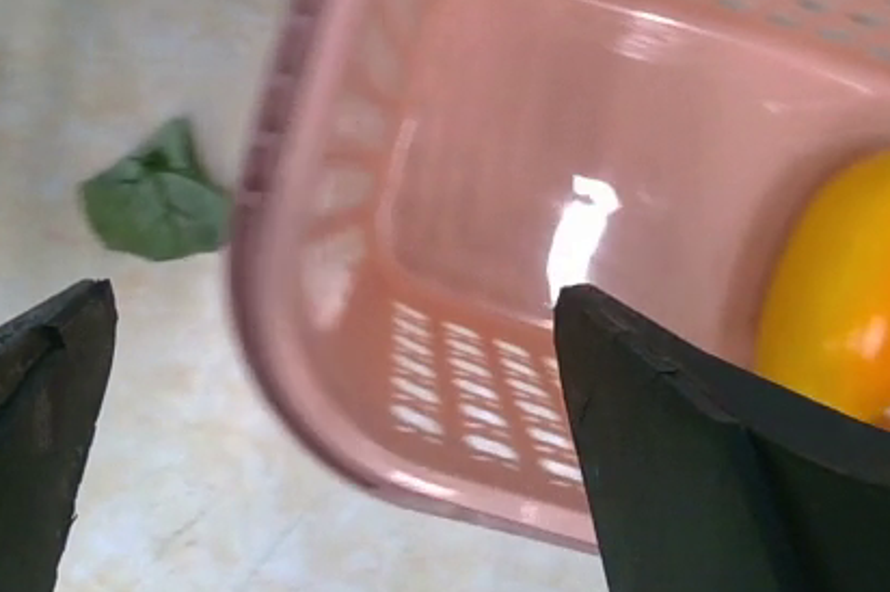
<question>From fingertips to the yellow oval mango-like toy, what's the distance (centimeters)?</question>
<answer>25.9 centimeters.</answer>
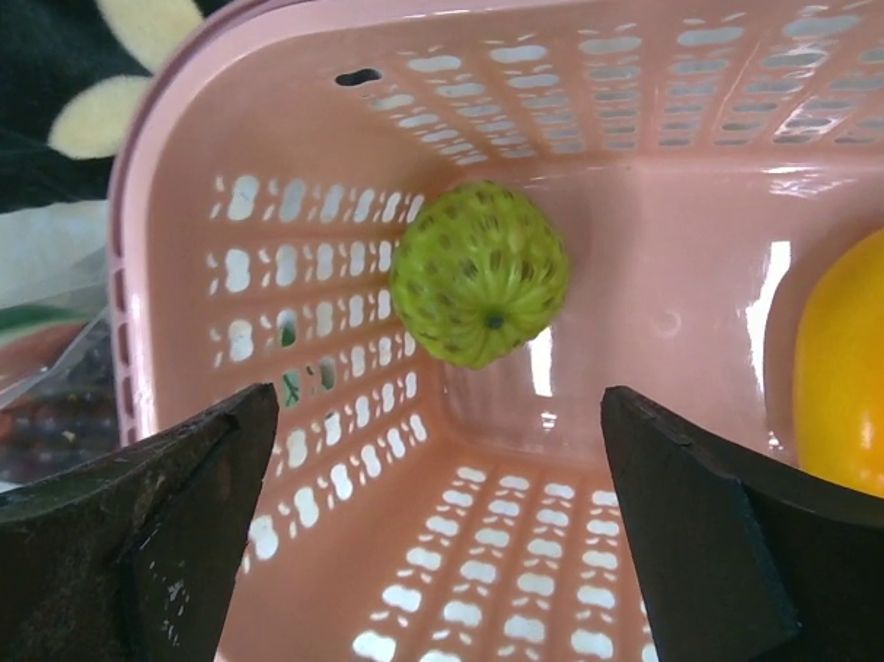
<question>From fingertips to the bumpy green ball, what's the distance (centimeters)?</question>
<answer>7.7 centimeters.</answer>
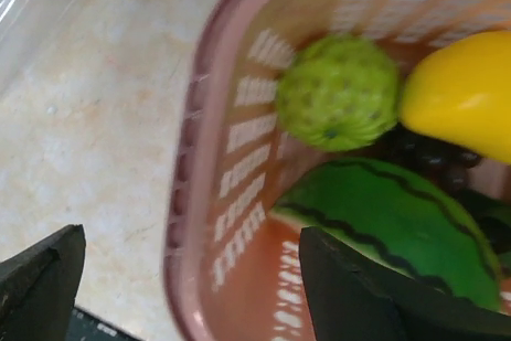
<question>From fingertips to the yellow fruit at 481,95, what's the distance (centimeters)?</question>
<answer>18.2 centimeters.</answer>
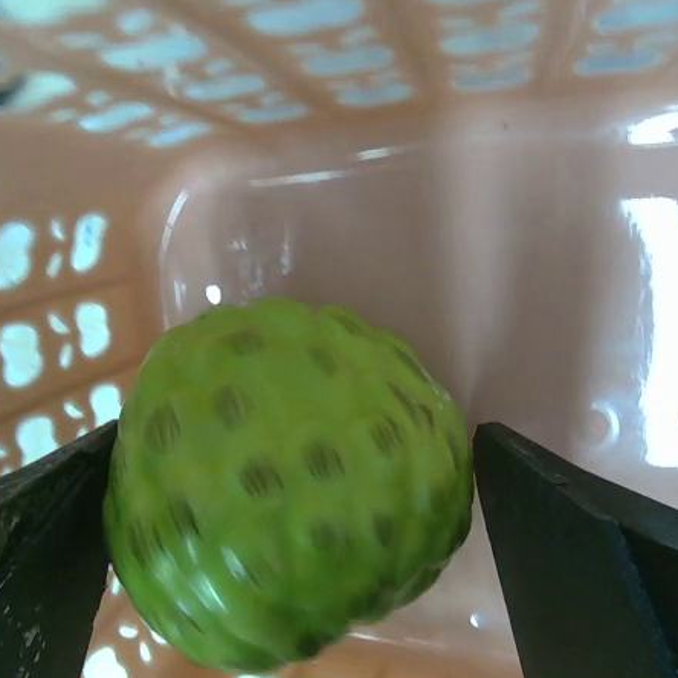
<question>From fingertips to the bumpy green ball, what's the distance (centimeters)?</question>
<answer>4.6 centimeters.</answer>
